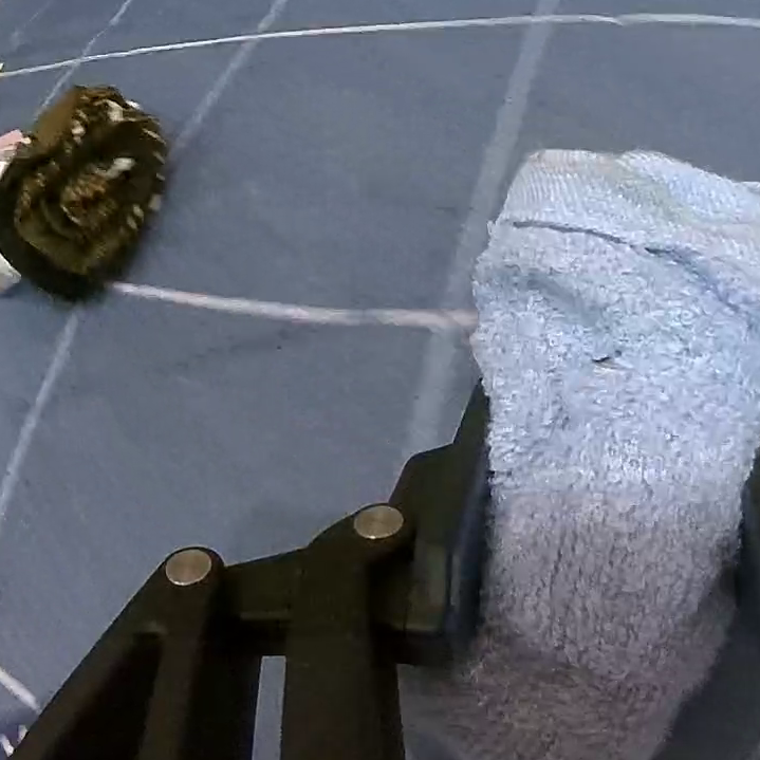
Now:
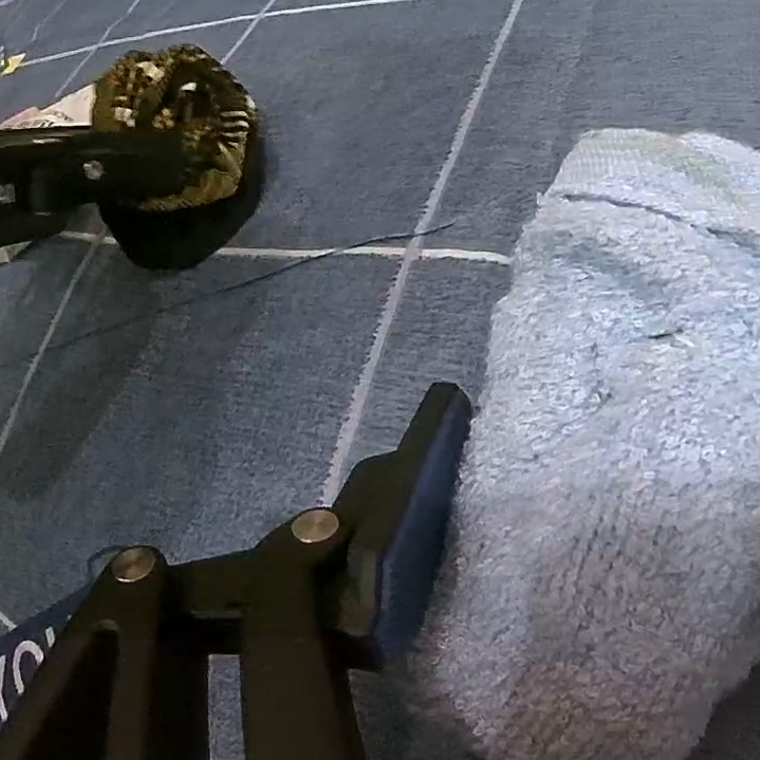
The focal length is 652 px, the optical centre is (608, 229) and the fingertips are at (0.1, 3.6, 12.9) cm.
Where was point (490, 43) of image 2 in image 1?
[504, 80]
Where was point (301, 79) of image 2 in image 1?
[302, 110]
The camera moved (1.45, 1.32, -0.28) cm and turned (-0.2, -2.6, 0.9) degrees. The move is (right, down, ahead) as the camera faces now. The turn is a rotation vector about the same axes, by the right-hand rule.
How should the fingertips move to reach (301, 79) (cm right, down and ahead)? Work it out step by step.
Same point in image 1: (302, 110)
Lens distortion: too large to triangulate
Estimated depth: about 20.9 cm
Right of the camera: about -10.9 cm
Down from the camera: about -5.3 cm
From the fingertips = (right, down, depth) - fingertips = (-10.9, -5.3, 20.9) - (0.1, 3.6, 12.9) = (-11.0, -8.9, 8.0) cm
Between the fingers? no
